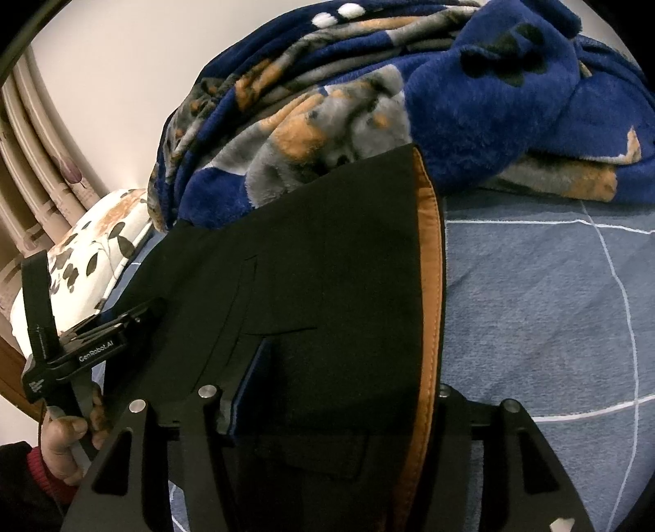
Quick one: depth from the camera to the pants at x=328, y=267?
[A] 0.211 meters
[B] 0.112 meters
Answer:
B
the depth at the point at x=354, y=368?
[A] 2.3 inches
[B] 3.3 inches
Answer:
B
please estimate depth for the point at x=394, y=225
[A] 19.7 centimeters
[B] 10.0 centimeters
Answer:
B
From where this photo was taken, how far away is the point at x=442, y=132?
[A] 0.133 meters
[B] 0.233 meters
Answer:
A
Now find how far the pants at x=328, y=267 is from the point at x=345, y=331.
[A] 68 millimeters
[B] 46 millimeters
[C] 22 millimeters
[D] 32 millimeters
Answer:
D
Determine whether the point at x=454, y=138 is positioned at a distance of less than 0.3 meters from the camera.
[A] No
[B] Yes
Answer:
B
